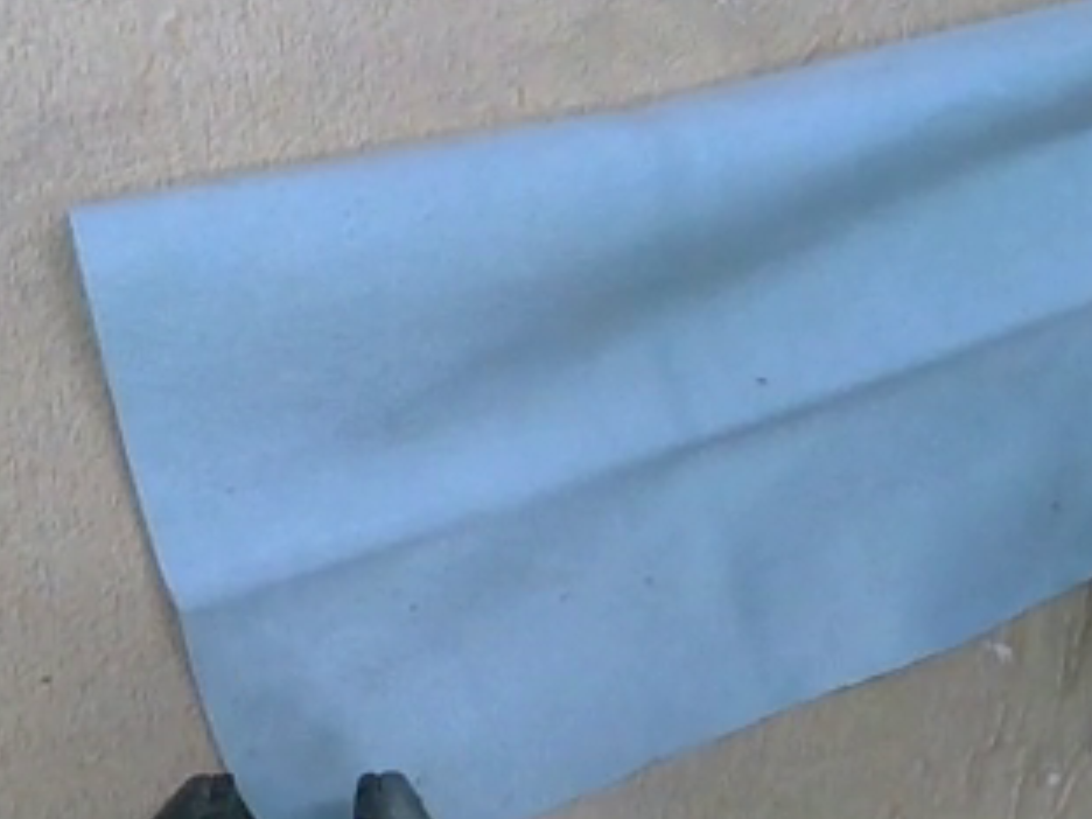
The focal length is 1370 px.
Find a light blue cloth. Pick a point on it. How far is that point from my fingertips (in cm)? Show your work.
Where the fingertips would meet: pixel (295, 804), depth ≈ 14.8 cm
Light blue cloth: pixel (568, 442), depth ≈ 16.1 cm
Forward = object depth - fingertip depth = 16.1 - 14.8 = 1.3 cm
Right of the fingertips ≈ 3.2 cm
Down from the fingertips ≈ -4.1 cm
Total distance = √(forward² + right² + down²) = √(1.3² + 3.2² + (-4.1)²) = 5.4 cm
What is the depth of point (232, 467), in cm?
14.9
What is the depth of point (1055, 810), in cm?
18.5
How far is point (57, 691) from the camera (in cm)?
14.8
